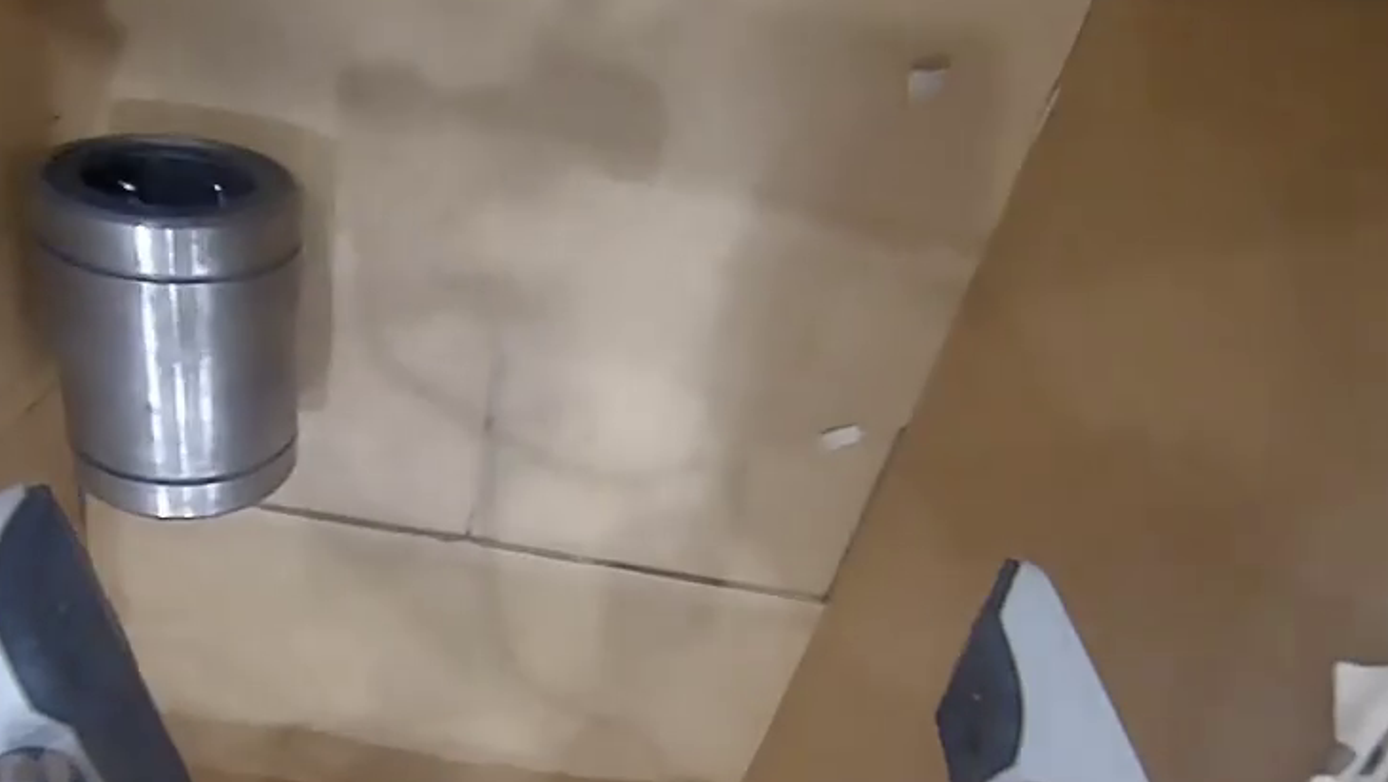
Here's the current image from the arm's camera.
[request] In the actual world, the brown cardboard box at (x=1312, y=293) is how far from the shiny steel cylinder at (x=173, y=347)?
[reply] Between the brown cardboard box and the shiny steel cylinder, the distance is 19 cm.
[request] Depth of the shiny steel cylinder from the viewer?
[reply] The distance between the camera and the shiny steel cylinder comes out to 18 cm.
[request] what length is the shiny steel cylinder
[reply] The physical length of the shiny steel cylinder comes to roughly 8 cm.
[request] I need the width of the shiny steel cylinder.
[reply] The real width of the shiny steel cylinder is roughly 5 cm.
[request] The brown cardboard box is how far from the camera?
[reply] As far as I can tell, the brown cardboard box is 13 cm from the camera.
